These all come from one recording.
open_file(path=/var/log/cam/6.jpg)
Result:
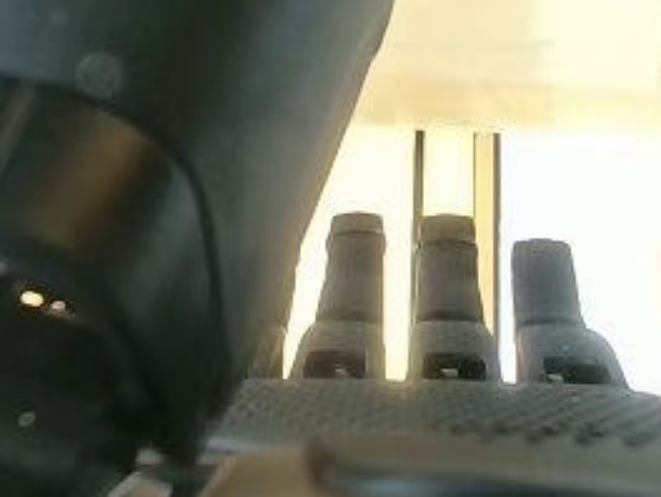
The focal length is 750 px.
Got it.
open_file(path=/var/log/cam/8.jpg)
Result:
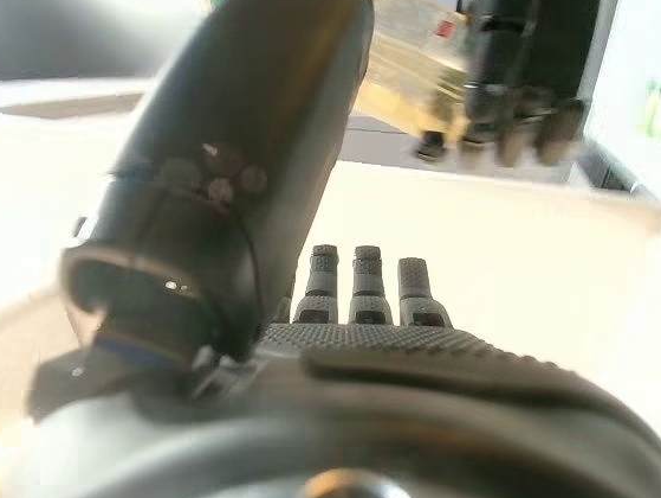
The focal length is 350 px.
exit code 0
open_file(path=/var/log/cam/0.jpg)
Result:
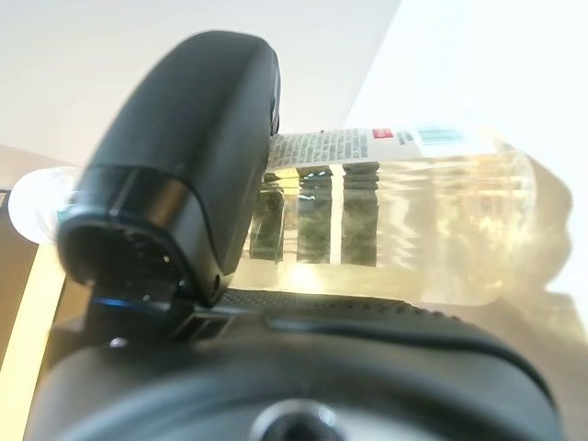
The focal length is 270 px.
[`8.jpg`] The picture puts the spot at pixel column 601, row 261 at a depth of 28cm.
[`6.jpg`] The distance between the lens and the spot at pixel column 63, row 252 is 5cm.
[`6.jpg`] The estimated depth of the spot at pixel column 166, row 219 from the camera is 6cm.
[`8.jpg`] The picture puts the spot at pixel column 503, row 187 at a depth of 29cm.
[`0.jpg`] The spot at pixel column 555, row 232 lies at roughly 9cm from the camera.
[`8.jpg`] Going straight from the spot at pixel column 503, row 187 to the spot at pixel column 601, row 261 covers 9cm.
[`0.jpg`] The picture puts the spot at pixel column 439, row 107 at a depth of 15cm.
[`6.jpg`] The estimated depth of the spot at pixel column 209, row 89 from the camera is 6cm.
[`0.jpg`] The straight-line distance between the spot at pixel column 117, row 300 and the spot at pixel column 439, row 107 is 17cm.
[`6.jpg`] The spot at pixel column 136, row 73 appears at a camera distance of 6cm.
